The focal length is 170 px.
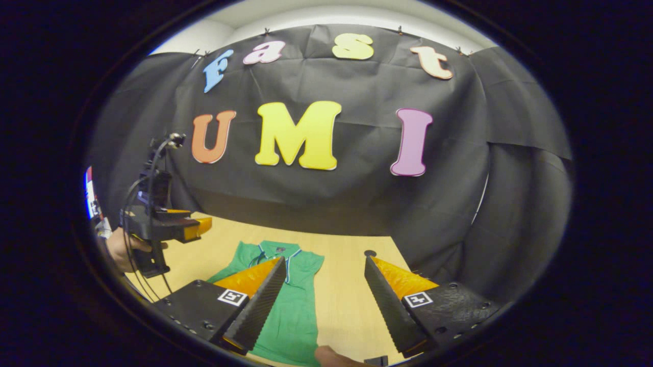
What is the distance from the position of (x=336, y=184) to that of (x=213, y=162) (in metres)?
0.630

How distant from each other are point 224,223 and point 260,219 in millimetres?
218

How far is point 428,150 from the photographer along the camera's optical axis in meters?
0.581

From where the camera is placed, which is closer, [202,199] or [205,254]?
[205,254]

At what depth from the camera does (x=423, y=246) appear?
0.692m

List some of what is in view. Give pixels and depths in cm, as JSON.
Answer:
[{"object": "shirt", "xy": [296, 305], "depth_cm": 33.1}]

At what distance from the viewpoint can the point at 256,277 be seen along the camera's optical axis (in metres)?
0.097

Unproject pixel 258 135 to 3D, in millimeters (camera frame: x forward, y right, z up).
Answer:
(645, -305, 264)

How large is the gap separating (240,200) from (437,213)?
3.111 ft

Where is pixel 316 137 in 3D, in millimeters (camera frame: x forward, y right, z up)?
(630, -46, 228)

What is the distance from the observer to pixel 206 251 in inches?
18.67

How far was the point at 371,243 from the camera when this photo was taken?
710mm

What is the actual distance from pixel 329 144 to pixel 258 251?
56.0 centimetres

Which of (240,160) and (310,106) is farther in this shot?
(240,160)

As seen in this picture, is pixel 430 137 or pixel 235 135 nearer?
pixel 430 137

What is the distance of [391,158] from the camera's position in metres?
0.614

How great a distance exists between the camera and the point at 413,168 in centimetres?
61.0

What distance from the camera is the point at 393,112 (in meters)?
0.574
